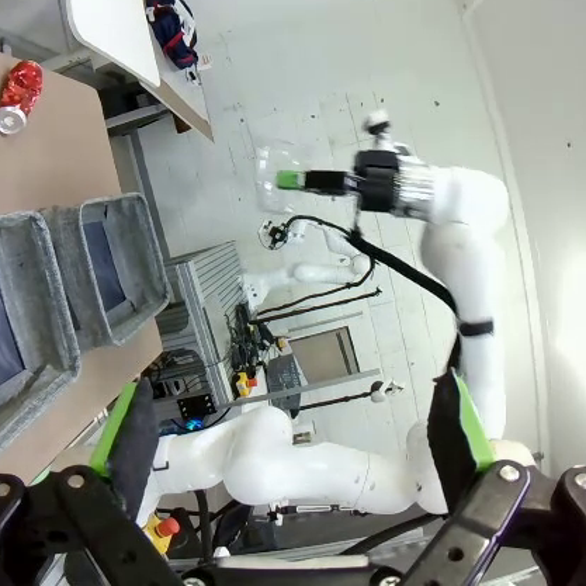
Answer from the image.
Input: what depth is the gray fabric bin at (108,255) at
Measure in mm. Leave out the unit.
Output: 932
